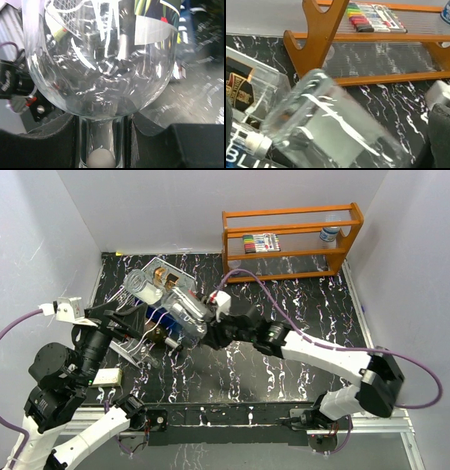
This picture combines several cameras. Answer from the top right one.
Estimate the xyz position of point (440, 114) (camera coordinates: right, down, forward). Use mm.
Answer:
(41, 12, 134)

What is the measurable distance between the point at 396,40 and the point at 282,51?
0.928 feet

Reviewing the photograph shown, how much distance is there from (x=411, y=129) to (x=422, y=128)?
36 mm

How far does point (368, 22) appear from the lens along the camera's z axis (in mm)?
738

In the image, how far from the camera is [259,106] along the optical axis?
1.622 feet

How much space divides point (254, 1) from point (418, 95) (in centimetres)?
48.6

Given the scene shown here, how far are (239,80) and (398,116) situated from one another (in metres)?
0.443

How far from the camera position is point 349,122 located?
33.7 centimetres

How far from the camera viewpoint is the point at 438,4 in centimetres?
94.1

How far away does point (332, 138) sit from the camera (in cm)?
33.2

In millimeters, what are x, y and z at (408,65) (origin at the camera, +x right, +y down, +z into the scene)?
(207, -54, 977)

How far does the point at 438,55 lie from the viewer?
1035mm

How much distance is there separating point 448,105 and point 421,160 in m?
0.092

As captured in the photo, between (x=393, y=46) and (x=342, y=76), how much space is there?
0.261m

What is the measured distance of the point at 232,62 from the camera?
0.490 metres

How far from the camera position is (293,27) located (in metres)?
0.889

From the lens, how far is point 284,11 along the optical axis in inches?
33.24

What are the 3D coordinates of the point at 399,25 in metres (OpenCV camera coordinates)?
(0.144, -0.136, 0.777)
